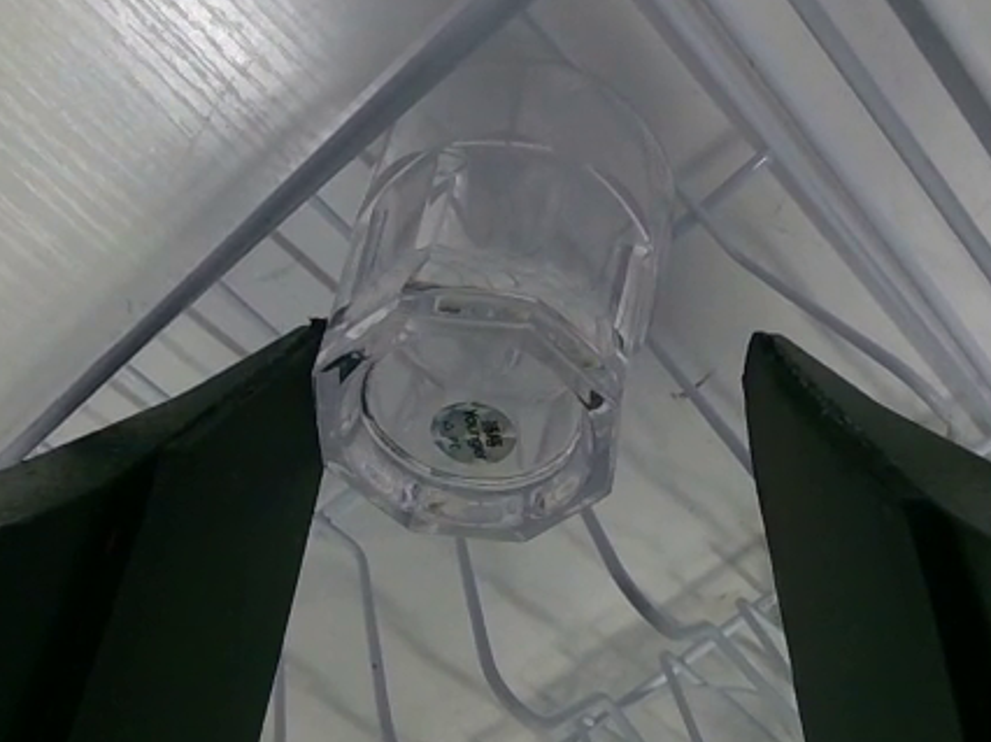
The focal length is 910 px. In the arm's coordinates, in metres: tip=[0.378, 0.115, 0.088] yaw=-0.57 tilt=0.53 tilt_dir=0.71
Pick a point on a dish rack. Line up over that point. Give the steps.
Dish rack: pixel (603, 654)
Going straight down, the gripper lands at: (539, 349)
Gap right in the image ≈ 0.029 m
Gap up in the image ≈ -0.156 m
Image right, in the arm's axes = (cos(yaw), sin(yaw)) = (cos(-0.57), sin(-0.57)) = (0.842, -0.540)
Image up, in the arm's axes = (-sin(yaw), cos(yaw)) = (0.540, 0.842)
Move = gap right × image right + gap up × image up = 0.029 × (0.842, -0.540) + (-0.156) × (0.540, 0.842) = (-0.060, -0.147) m
Target = tip + move = (0.378, 0.115) + (-0.060, -0.147) = (0.318, -0.032) m
Length of the move = √((-0.060)² + (-0.147)²) = 0.159 m
Lined up before the move (within 0.02 m)? 0.159 ≥ 0.02, so no
